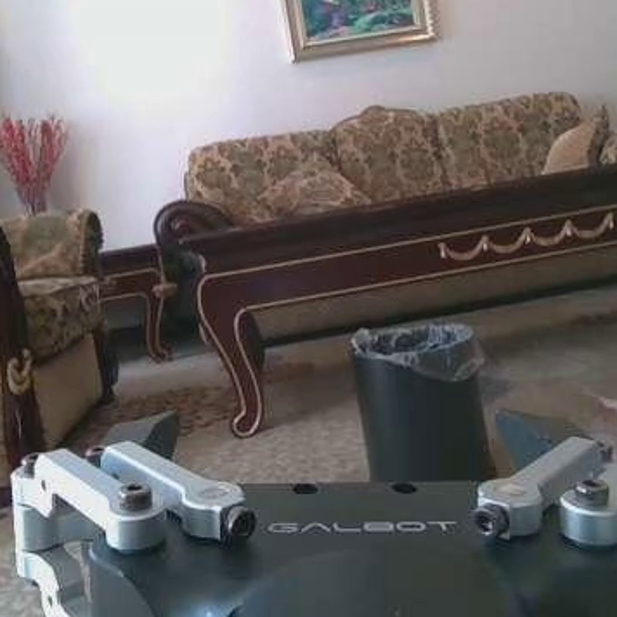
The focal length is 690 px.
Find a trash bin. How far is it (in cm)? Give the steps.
Pixel: (415, 371)
Opposite edges: (361, 411), (479, 398)
Size in the image = √((479 − 361)² + (411 − 398)²) = 119 px
True size ≈ 19.5 cm
Depth = focal length × true size / size in the image = 690 × 19.5 / 119 = 113.1 cm
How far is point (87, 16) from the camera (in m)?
3.607
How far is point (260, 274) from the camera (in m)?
1.666
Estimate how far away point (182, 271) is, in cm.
293.0
